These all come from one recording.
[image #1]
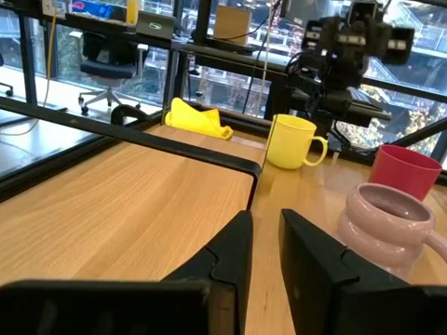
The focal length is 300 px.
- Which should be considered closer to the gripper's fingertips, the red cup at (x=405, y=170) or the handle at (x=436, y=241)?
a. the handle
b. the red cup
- a
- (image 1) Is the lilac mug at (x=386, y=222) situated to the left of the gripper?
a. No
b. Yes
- a
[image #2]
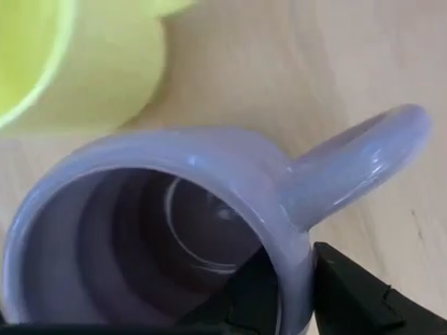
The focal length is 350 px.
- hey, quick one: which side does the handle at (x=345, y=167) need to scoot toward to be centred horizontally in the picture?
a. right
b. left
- b
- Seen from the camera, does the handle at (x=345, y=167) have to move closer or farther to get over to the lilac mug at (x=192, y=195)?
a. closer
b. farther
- b
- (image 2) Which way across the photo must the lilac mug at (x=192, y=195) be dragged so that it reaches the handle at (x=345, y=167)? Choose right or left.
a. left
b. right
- b
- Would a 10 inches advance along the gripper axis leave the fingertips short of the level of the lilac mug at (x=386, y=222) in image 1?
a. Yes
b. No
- b
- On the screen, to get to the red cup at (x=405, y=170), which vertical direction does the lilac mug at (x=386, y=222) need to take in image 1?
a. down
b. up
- b
